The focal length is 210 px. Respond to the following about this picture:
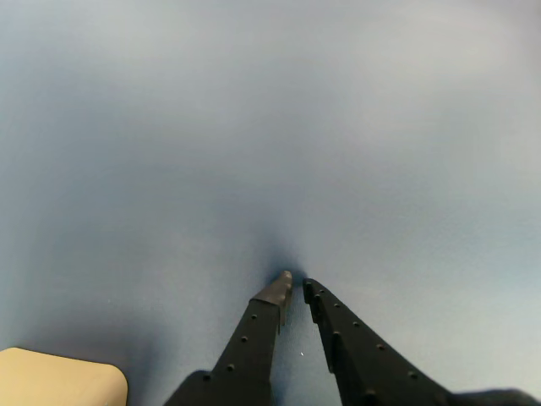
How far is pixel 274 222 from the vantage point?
0.125 metres

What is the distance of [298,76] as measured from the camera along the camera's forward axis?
5.00 inches

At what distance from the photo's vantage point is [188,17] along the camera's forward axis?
5.01 inches

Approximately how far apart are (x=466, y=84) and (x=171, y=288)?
220 millimetres

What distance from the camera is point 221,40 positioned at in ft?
0.418

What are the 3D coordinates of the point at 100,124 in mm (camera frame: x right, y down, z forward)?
(-99, -47, 125)

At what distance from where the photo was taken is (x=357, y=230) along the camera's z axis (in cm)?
12.5

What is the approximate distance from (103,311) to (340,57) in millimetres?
208

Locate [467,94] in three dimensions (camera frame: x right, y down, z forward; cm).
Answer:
(12.8, -6.8, 12.8)

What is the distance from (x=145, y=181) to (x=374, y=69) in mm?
155

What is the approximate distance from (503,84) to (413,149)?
0.075 meters

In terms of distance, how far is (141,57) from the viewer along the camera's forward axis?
0.126 metres

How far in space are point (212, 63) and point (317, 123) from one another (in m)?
0.074

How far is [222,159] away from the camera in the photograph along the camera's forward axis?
12.5cm

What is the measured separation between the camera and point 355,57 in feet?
0.420

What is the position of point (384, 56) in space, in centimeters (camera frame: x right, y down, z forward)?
(7.4, -9.1, 12.8)

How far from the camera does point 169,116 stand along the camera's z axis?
125 mm

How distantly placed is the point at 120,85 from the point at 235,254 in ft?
0.407
